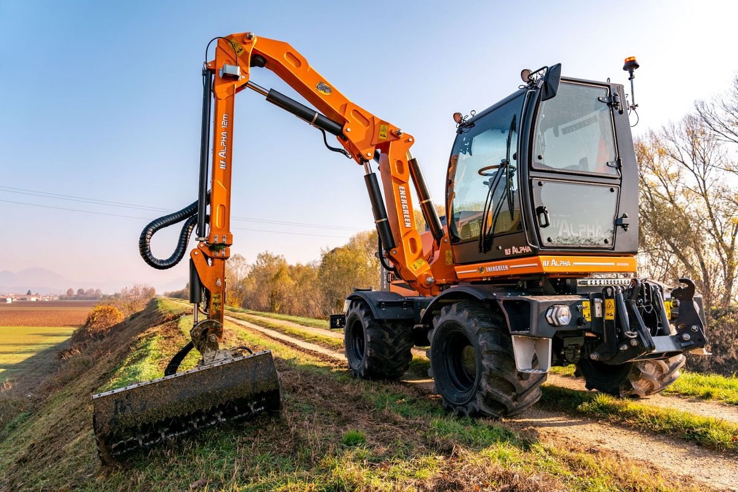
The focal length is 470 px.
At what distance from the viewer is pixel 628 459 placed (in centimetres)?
385

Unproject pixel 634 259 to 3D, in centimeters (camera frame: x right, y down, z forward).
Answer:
(297, 15, 527)

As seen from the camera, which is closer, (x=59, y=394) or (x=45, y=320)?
(x=59, y=394)

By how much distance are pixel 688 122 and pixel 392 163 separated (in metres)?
17.1

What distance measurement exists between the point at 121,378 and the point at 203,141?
5016 mm

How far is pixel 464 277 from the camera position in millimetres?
5910

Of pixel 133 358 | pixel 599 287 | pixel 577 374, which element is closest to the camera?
pixel 599 287

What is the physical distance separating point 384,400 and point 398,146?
3.59 meters

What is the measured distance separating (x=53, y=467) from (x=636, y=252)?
21.7 ft

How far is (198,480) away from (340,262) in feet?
87.2

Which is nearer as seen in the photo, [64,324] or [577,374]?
[577,374]

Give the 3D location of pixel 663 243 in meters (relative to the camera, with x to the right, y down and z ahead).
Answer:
(10.58, -0.08, 16.92)

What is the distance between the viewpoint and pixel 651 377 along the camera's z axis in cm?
539

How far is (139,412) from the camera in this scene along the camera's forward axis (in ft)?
13.0

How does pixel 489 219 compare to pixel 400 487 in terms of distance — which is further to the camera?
pixel 489 219

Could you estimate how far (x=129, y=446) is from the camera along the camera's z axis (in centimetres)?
399

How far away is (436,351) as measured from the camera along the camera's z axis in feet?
17.7

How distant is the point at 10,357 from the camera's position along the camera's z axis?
26.8 metres

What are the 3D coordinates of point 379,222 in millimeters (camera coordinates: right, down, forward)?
(148, -346, 6887)

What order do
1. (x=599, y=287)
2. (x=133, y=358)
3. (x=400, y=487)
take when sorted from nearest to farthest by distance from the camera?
(x=400, y=487)
(x=599, y=287)
(x=133, y=358)

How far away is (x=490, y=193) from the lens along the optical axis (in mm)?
5309

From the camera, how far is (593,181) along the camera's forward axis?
504cm

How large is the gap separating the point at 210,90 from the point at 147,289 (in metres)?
49.7
